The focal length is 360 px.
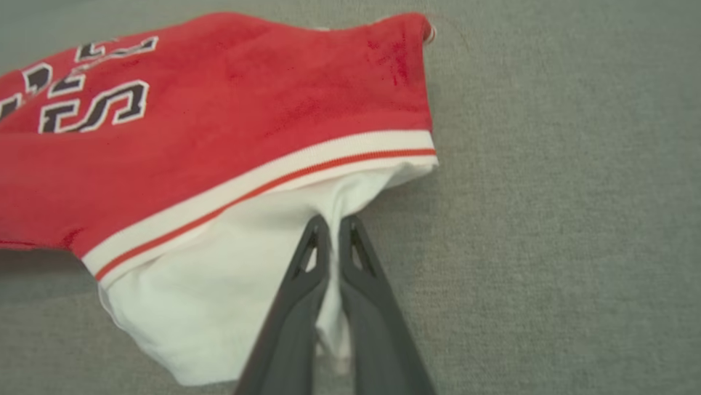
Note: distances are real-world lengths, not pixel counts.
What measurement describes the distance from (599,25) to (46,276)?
1.231 feet

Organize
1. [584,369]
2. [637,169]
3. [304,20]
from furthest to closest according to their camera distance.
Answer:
[304,20], [637,169], [584,369]

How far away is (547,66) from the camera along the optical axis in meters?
0.21

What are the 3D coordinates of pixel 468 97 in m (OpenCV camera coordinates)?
(0.068, -0.057, 0.211)

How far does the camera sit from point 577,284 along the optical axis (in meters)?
0.16

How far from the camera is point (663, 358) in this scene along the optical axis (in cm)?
14.9

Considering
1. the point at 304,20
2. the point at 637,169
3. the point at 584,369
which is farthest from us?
the point at 304,20

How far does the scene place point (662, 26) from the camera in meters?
0.22

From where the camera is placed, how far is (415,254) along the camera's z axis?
17.7 cm

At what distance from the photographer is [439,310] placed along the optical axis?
16.6cm

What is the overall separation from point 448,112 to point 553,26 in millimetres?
94

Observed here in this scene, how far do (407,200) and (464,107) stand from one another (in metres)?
0.07

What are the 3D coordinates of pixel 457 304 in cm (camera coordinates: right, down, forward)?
(4.8, 4.8, 16.6)

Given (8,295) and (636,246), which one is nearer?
(636,246)

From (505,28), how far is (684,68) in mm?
98

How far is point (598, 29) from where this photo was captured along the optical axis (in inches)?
8.83

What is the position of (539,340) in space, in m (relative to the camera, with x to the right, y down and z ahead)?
(0.080, 0.061, 0.157)

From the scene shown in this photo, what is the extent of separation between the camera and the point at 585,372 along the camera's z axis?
15.1 centimetres

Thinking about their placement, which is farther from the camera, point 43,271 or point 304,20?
point 304,20

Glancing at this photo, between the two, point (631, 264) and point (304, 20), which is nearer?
point (631, 264)

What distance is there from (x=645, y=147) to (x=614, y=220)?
1.81 inches

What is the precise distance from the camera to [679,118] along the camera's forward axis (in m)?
0.19

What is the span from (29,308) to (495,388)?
258 millimetres
